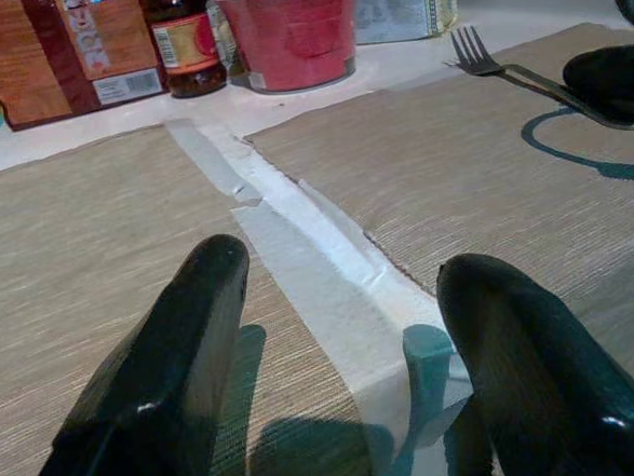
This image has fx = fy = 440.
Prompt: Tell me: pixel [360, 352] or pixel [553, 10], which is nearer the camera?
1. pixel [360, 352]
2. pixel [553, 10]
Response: 1.

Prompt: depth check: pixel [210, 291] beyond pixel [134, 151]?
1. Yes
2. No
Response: 2.

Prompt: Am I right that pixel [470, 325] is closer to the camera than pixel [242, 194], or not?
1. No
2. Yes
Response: 2.

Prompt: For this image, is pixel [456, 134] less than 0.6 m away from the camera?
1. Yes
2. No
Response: 1.

